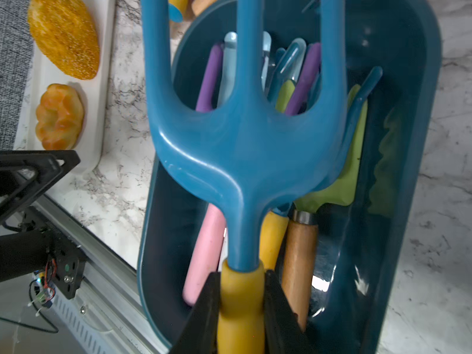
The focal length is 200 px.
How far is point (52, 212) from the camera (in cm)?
35.3
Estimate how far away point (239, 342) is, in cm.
7.3
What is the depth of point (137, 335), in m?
0.251
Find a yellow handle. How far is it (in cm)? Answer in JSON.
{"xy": [240, 334], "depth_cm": 7.2}
